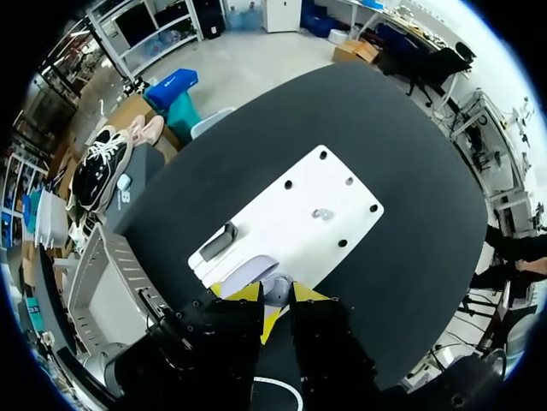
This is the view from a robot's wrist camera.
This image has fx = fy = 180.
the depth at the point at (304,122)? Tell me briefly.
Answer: Roughly 0.31 metres from the viewpoint.
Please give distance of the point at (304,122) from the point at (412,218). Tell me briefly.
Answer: roughly 0.28 metres
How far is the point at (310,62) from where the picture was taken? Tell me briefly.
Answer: It's 1.33 metres away.
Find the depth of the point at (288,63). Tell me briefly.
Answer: Depth: 1.32 metres.
